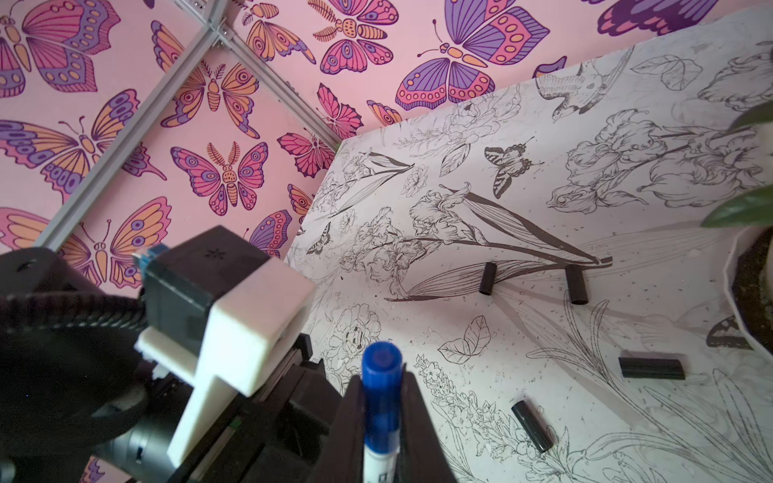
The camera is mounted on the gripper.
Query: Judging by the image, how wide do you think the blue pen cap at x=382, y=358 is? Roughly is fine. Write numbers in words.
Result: one centimetre
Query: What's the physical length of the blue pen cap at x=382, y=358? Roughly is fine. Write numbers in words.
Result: four centimetres
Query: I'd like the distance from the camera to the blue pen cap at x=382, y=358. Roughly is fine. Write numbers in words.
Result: eight centimetres
